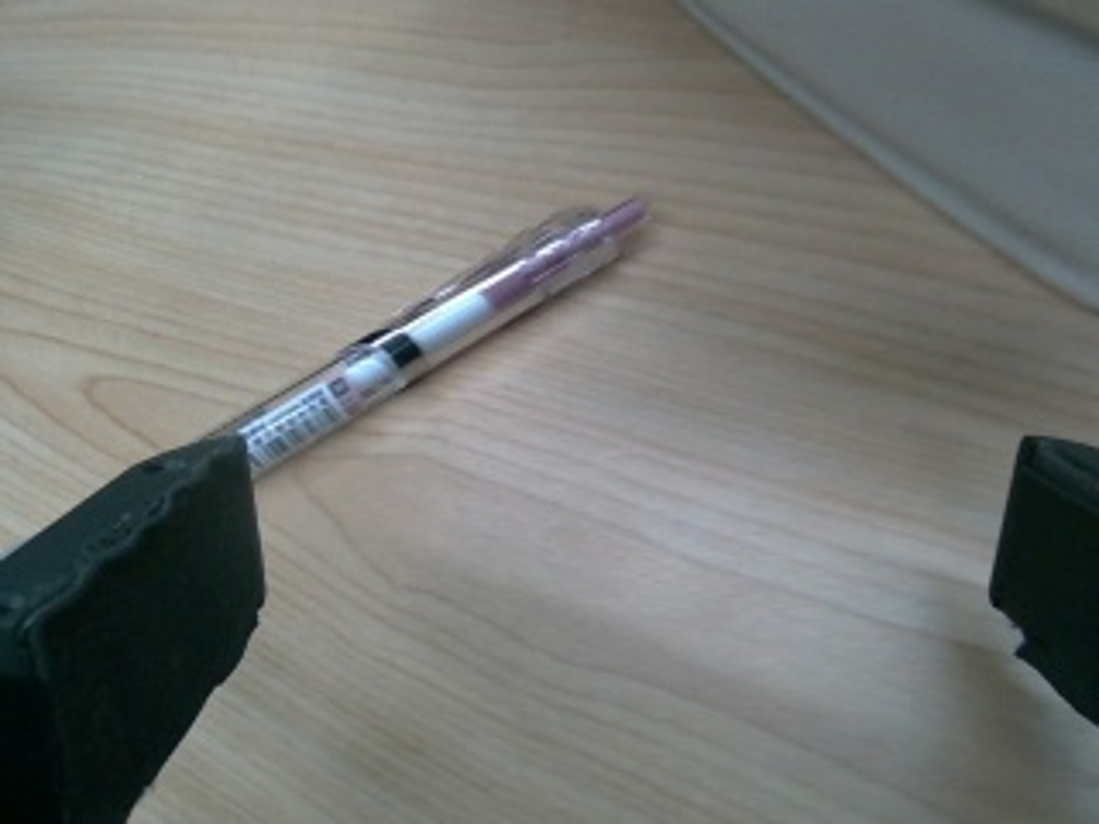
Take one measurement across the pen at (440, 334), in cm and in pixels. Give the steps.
True span ≈ 1.2 cm
Edges: (422, 303), (456, 359)
Apparent span = √((456 - 422)² + (359 - 303)²) = 66 px
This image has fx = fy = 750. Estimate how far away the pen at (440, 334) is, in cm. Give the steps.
Distance = focal length × true span / apparent span = 750 × 1.2 / 66 = 13.6 cm
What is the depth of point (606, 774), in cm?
10.0
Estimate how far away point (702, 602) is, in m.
0.110
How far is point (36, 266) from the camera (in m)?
0.183
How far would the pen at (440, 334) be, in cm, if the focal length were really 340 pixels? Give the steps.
Distance = focal length × true span / apparent span = 340 × 1.2 / 66 = 6.2 cm
